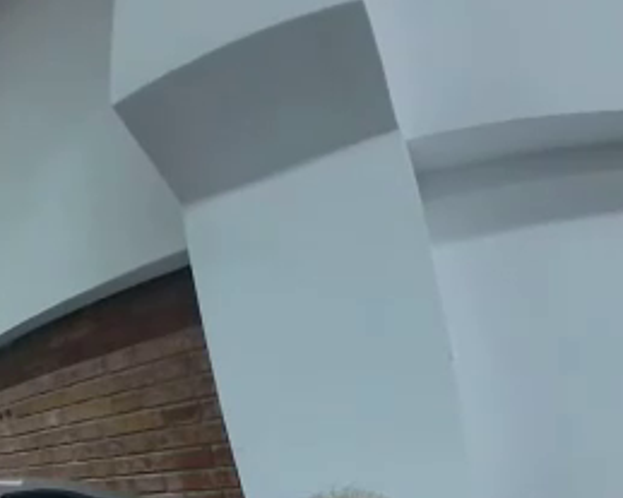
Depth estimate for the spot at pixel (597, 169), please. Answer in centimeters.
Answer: 64.8 cm
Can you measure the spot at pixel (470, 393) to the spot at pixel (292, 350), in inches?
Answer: 14.4 in
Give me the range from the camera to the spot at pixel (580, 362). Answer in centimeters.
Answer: 57.2 cm
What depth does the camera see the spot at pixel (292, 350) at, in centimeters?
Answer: 56.6 cm
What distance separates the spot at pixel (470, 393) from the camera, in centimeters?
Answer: 62.2 cm
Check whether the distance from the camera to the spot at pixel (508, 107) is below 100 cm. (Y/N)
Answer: Y
